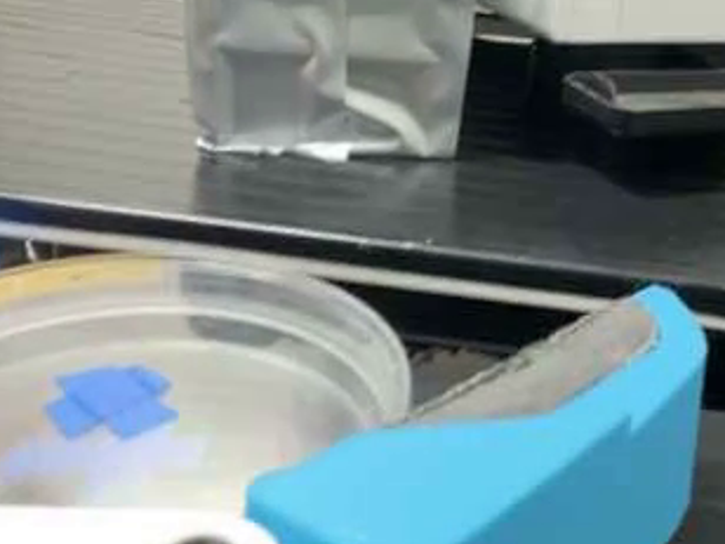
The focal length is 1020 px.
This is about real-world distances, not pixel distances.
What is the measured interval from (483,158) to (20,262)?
5.80 inches

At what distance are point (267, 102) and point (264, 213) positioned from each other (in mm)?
53

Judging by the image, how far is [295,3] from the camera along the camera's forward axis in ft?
1.086

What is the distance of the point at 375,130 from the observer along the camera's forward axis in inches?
13.75

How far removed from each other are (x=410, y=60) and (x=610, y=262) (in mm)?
103

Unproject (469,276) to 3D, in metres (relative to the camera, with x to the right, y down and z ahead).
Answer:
(0.030, 0.002, 0.290)

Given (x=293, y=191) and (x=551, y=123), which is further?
(x=551, y=123)

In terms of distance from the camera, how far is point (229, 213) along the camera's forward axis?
0.311 meters

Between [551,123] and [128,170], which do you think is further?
[551,123]

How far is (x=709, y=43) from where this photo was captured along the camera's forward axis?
38.0 centimetres

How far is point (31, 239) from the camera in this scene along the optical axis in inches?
12.60

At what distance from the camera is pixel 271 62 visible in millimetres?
340

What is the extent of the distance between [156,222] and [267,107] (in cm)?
6.1

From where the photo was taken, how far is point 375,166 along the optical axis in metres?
0.347

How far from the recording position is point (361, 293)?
0.990 ft

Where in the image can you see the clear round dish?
(271,373)

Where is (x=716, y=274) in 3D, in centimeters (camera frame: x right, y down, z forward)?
(9.8, 0.1, 27.6)

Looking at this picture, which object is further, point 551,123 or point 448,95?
point 551,123
